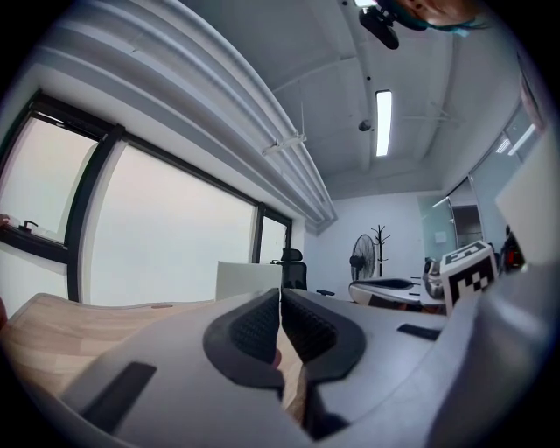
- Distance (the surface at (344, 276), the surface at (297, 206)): 6.5 ft.
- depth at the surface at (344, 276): 8.9 ft.
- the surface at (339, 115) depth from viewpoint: 6.0 ft.
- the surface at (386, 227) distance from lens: 8.4 ft.
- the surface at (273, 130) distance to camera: 3.2 ft.
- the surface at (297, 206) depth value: 7.6 ft.
